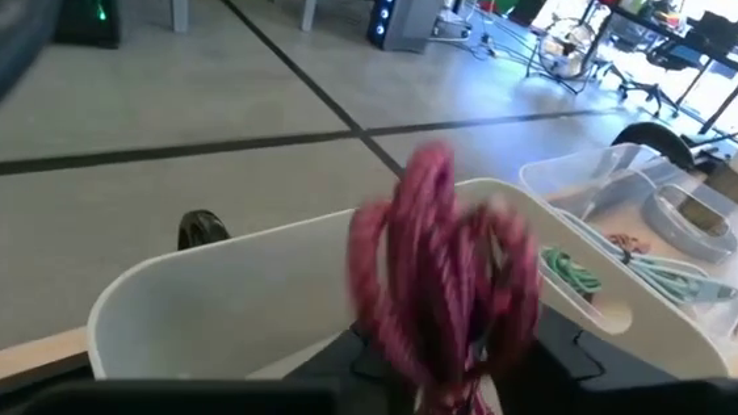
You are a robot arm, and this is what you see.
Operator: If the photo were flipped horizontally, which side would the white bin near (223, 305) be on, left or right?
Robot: Right
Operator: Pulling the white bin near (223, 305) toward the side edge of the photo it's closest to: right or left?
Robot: Left
